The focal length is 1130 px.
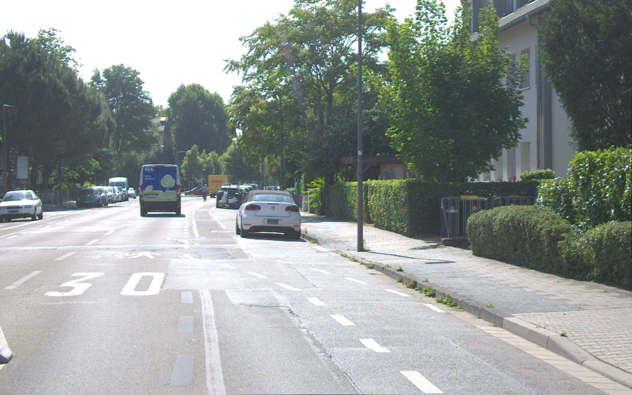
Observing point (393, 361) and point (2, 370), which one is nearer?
point (2, 370)

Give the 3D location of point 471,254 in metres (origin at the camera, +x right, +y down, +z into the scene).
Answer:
(3.47, 1.33, 24.89)

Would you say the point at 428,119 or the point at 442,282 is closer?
the point at 442,282

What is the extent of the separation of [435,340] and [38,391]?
4.58 meters

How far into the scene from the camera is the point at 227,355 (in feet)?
34.7

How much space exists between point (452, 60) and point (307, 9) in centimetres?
2256

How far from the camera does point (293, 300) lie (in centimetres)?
1566

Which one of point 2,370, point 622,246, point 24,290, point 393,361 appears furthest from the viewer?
point 24,290

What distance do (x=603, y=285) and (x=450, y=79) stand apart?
1488 cm

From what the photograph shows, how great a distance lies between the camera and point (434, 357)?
10.7 m

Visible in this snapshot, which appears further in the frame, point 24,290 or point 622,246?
point 24,290

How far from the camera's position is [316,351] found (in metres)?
11.0

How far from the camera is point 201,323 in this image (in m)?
13.0

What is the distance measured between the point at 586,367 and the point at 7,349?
551 cm

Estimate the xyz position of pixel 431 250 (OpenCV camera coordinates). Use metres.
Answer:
(2.76, 1.34, 26.58)

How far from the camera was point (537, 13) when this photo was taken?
35.9m

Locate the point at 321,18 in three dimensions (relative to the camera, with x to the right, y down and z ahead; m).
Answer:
(0.35, -7.85, 51.04)

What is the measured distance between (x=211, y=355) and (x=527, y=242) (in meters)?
10.1

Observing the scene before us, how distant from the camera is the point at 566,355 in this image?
1072 centimetres

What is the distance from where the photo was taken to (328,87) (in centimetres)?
5299

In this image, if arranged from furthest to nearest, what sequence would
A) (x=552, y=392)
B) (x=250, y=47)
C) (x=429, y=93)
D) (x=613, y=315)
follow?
1. (x=250, y=47)
2. (x=429, y=93)
3. (x=613, y=315)
4. (x=552, y=392)

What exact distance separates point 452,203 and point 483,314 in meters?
15.5

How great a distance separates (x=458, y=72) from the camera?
100ft
